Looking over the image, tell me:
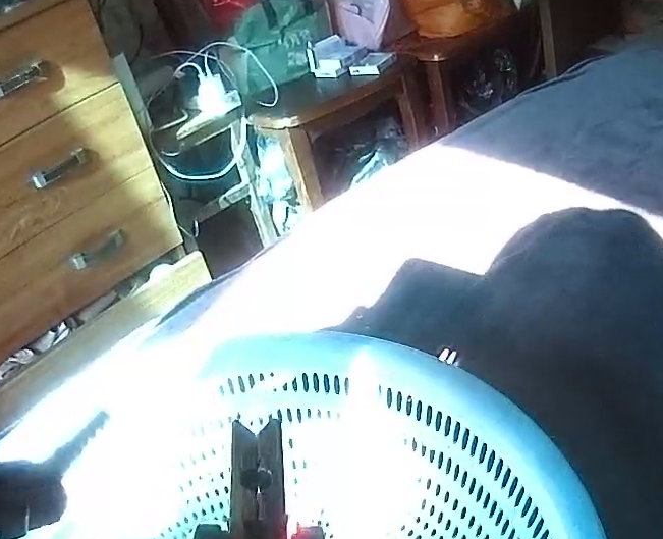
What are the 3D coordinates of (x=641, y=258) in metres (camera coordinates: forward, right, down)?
(0.558, 0.301, -0.022)

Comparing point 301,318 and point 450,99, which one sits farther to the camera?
point 450,99

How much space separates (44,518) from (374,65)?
1.332 metres

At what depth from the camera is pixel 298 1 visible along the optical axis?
1390 millimetres

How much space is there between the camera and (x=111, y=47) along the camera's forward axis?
42.47 inches

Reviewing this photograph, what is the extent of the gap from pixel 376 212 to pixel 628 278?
282mm

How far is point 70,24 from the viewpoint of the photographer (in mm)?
977

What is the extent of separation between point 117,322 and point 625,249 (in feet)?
3.119

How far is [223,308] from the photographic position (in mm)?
602

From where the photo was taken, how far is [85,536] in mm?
353

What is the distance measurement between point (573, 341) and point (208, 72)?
3.366 feet

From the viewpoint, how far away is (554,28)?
193.6 cm

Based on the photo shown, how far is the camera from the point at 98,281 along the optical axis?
3.839 ft

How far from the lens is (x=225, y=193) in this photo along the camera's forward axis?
1.373 metres

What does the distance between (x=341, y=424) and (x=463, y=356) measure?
0.160 metres

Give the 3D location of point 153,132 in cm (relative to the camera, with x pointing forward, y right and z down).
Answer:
(121.2, -34.9, -28.4)

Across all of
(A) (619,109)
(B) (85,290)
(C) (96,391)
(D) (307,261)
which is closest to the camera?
(C) (96,391)

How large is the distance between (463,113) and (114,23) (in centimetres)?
88.5

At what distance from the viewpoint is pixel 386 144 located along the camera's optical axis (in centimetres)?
151.1

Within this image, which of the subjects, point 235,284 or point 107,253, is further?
point 107,253

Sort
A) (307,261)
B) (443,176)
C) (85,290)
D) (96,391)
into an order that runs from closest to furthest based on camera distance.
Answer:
(96,391) < (307,261) < (443,176) < (85,290)

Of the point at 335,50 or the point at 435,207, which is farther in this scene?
the point at 335,50

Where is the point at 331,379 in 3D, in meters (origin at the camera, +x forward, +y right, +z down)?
(0.373, 0.000, 0.066)
